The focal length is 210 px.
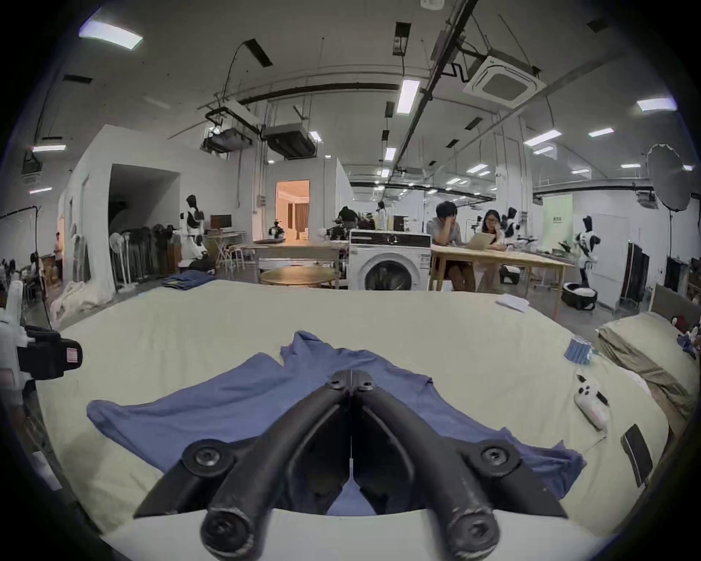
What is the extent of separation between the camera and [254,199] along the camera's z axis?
5.480m

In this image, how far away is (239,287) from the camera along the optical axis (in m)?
0.969

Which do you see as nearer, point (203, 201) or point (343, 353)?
point (343, 353)

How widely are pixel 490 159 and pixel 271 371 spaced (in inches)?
330.42

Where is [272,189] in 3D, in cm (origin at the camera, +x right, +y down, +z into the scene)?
(-253.5, -295.5, 601.7)

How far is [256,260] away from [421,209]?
23.695ft

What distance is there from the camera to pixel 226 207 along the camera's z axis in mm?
5171

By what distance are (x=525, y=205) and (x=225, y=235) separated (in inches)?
331.41

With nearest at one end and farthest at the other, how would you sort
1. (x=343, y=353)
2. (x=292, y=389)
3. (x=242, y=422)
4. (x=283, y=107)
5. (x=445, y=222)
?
(x=242, y=422)
(x=292, y=389)
(x=343, y=353)
(x=445, y=222)
(x=283, y=107)

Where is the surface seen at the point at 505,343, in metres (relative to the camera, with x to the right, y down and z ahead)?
(0.455, 0.186, 0.483)

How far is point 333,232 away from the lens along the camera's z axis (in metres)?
2.804

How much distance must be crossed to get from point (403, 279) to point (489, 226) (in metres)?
1.480

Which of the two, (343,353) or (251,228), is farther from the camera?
(251,228)

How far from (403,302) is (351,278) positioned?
69.6cm

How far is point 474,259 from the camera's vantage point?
138.3 centimetres

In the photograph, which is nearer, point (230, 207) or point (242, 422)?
point (242, 422)

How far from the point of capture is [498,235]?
6.403ft

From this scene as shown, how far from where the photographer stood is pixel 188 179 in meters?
3.629

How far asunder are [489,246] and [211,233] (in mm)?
5674

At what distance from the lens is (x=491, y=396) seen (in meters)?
0.305

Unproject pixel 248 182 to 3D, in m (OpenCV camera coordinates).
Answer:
(-3.038, -2.925, 5.271)

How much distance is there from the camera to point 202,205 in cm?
425.1

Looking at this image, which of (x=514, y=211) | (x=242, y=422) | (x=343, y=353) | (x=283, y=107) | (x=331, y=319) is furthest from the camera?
(x=283, y=107)
